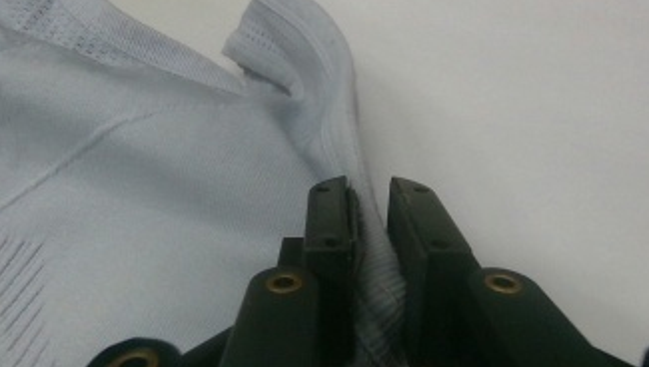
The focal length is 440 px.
(1) How far does the camera sit from point <354, 246>? Measure in m. Answer in a sentence.
Solution: Point <354, 246> sits 0.083 meters from the camera.
(2) distance from camera to point <250, 36>? Measure in m. Answer in a sentence.
Solution: The distance between the lens and point <250, 36> is 0.185 meters.
(3) Would you say point <482, 0> sits under 0.2 meters away from the camera?
Solution: no
(4) Say whether point <172, 60> sits closer to the lens than point <520, 110> does.
Solution: yes
(5) Taking point <434, 306> as the reference, how far behind it is point <200, 150> in depth? Measure in m. Answer in a sentence.
Solution: From the camera, point <200, 150> is more distant than point <434, 306> by 0.087 meters.
